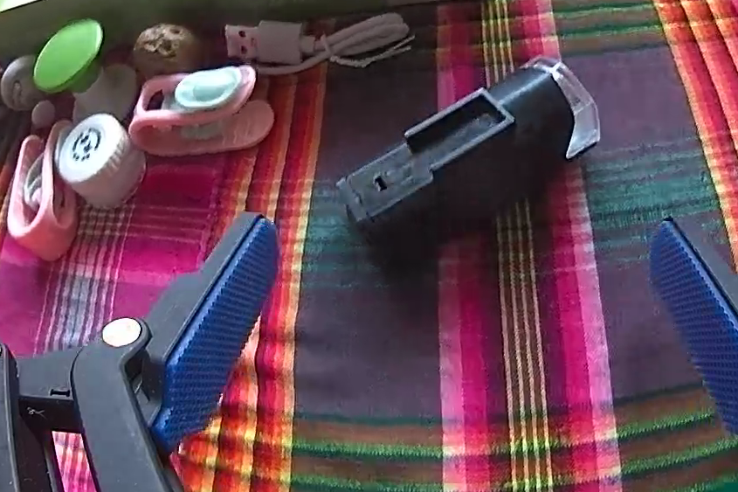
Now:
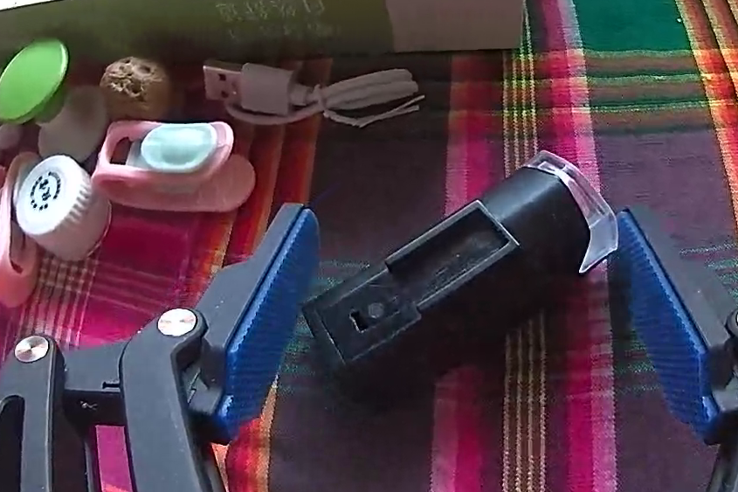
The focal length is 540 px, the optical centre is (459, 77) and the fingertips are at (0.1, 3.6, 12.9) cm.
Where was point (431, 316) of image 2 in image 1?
[442, 176]
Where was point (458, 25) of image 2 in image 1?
out of view
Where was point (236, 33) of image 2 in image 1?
[248, 0]
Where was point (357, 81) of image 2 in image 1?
[358, 27]
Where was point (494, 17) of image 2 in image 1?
out of view
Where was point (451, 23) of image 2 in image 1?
out of view
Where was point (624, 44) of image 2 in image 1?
out of view
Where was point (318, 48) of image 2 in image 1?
[319, 11]
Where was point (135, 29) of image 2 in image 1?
[158, 4]
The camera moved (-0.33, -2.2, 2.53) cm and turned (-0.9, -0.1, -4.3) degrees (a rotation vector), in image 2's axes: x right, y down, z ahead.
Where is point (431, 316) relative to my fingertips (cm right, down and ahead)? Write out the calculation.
Match in image 1: (442, 176)
Lens distortion: too large to triangulate
Estimated depth ≈ 9.4 cm
Right of the camera ≈ -0.5 cm
Down from the camera ≈ 4.5 cm
From the fingertips = (right, down, depth) - fingertips = (-0.5, 4.5, 9.4) - (0.1, 3.6, 12.9) = (-0.6, 0.9, -3.5) cm
If I closed now, would that point be between the fingertips? maybe
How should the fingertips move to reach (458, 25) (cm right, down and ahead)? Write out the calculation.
Match in image 1: out of view, so can't triangulate
Estimated depth ≈ 15.2 cm
Right of the camera = (x - centre x) × depth / focal length = (458 - 459) × 15.2 / 540 = 0.0 cm
Down from the camera = (y - centre y) × depth / focal length = (25 - 77) × 15.2 / 540 = -1.5 cm
From the fingertips = (right, down, depth) - fingertips = (0.0, -1.5, 15.2) - (0.1, 3.6, 12.9) = (-0.1, -5.1, 2.3) cm
If I closed now, would that point be between the fingertips? no
